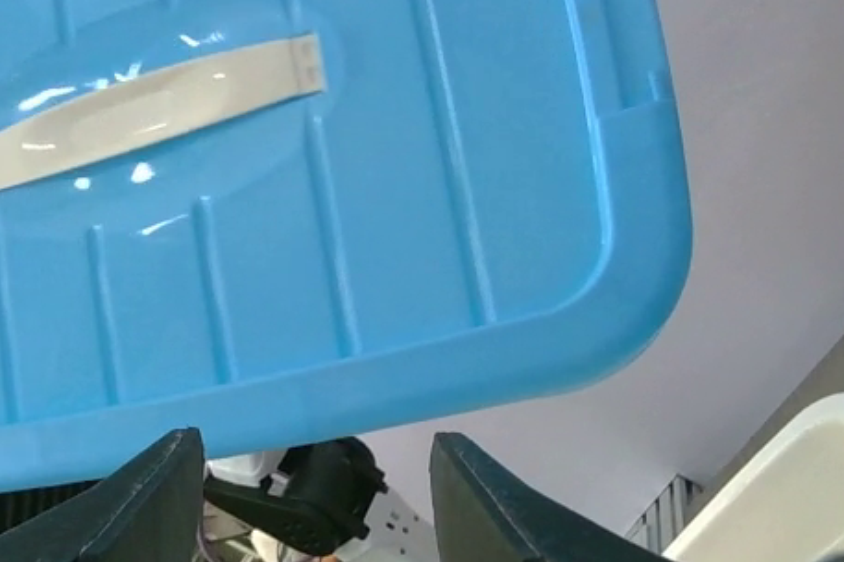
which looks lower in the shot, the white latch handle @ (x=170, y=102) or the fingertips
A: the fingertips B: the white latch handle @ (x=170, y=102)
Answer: A: the fingertips
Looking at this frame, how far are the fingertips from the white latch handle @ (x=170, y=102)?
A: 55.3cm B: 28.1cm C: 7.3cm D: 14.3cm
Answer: D: 14.3cm
